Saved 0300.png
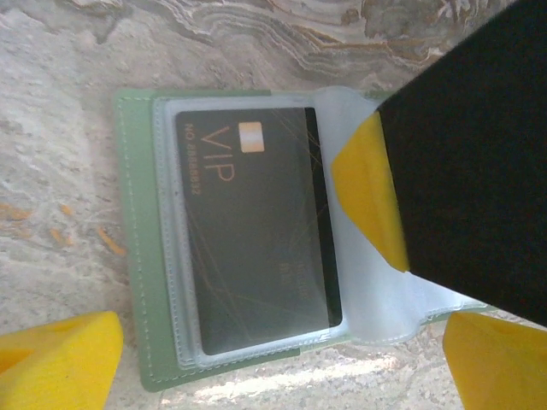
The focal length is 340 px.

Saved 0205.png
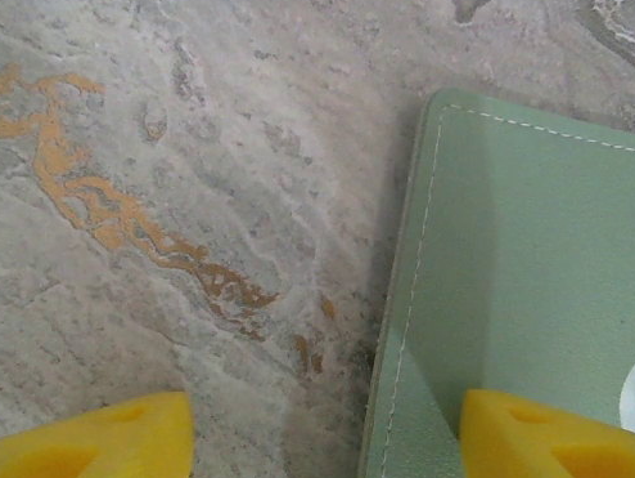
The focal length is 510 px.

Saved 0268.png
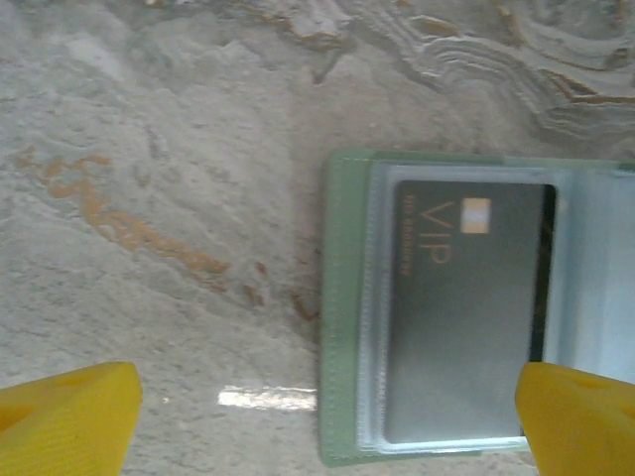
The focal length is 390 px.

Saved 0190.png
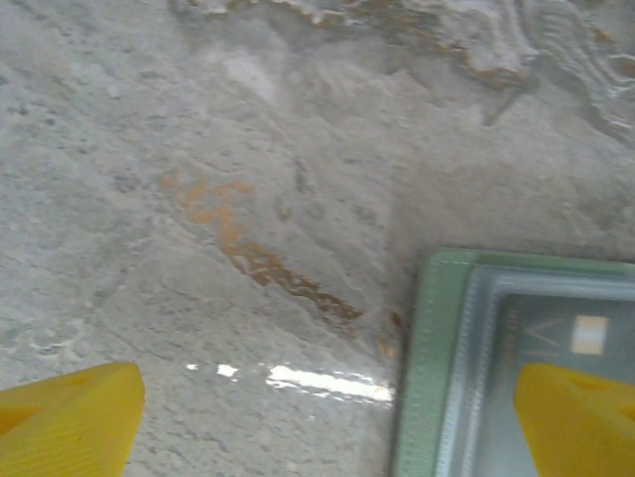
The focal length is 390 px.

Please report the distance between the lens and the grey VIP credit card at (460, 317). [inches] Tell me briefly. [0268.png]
4.9 in or so.
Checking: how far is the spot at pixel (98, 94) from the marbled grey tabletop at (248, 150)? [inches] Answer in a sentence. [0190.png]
I'd say 1.8 in.
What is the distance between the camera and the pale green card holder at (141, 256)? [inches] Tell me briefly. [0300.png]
Roughly 4.6 in from the viewpoint.
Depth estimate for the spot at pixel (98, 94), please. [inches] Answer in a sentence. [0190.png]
The spot at pixel (98, 94) sits about 4.4 in away.
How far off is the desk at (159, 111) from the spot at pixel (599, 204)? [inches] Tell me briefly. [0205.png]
About 3.4 in.
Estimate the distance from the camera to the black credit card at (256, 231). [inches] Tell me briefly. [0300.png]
4.8 in or so.
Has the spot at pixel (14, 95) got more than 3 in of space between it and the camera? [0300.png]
Yep.
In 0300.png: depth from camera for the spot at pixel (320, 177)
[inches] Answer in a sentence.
It's roughly 5.1 in from the lens.
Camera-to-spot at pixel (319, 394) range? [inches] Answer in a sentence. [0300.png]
It's roughly 5.3 in from the lens.
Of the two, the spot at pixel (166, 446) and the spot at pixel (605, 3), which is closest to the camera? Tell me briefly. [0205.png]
The spot at pixel (166, 446), by the look of it.
